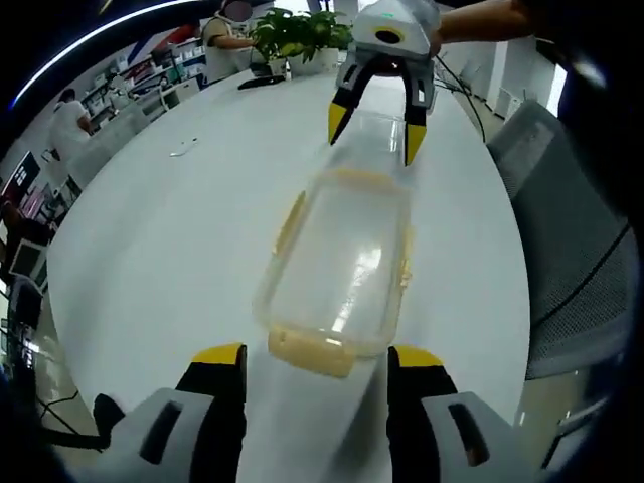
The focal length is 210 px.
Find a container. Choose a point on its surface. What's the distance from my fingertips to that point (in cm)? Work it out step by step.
Where the fingertips would meet: at (314, 330), depth: about 12.4 cm
Container: at (336, 277), depth: about 17.1 cm
Ahead = object depth - fingertip depth = 17.1 - 12.4 = 4.7 cm
Right of the fingertips: about 1.7 cm
Down from the fingertips: about -2.7 cm
Distance = sqrt(ahead^2 + right^2 + down^2) = sqrt(4.7^2 + 1.7^2 + (-2.7)^2) = 5.7 cm
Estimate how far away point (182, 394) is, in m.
0.05
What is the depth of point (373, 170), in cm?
24.4
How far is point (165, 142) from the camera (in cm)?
38.8
